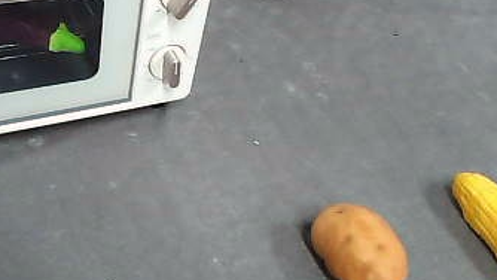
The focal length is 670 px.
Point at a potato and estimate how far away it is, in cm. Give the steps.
Position in the image: (356, 242)
Endpoints: (334, 276), (387, 223)
Size in the image = sqrt((387 - 334)^2 + (276 - 223)^2) = 75 px
Physical size: about 6.2 cm
Distance from the camera = focal length * physical size / size in the image = 670 * 6.2 / 75 = 55.4 cm
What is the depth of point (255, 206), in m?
0.630
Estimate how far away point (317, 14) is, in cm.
85.2
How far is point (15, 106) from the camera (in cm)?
58.9
